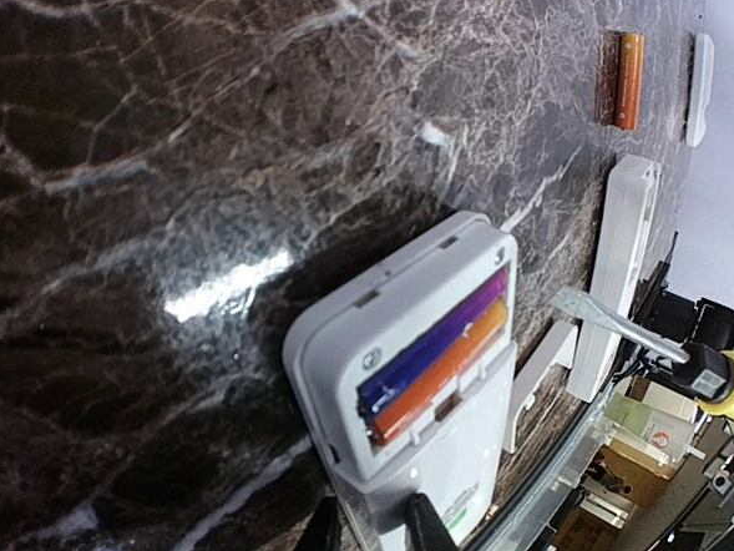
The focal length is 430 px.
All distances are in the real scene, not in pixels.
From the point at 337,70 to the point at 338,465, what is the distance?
0.070 meters

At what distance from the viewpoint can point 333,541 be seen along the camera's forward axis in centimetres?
7.0

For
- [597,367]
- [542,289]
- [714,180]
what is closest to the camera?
[542,289]

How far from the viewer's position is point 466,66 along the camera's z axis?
0.259 ft

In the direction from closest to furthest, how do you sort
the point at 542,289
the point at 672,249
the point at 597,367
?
the point at 542,289, the point at 597,367, the point at 672,249

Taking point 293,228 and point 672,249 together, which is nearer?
point 293,228

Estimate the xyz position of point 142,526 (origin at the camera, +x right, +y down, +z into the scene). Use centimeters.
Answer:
(-4.0, 4.4, 6.0)

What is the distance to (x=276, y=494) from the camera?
82 millimetres

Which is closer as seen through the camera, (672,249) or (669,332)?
(669,332)

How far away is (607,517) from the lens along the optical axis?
4.530 m

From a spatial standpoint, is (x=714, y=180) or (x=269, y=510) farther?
(x=714, y=180)

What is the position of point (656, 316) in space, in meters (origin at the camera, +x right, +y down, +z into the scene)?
(0.396, 0.053, 0.493)

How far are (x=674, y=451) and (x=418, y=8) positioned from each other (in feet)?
2.976

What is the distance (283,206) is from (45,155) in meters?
0.034

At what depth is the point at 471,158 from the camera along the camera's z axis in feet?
0.296

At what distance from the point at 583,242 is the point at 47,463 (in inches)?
7.65

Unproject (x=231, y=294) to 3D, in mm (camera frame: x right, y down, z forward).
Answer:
(-20, 3, 60)

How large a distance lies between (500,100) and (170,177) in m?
0.076

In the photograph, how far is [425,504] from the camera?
0.265 feet

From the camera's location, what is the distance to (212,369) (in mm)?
61

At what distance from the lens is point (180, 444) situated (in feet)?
0.200

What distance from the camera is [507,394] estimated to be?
111mm

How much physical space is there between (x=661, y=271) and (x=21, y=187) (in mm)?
675
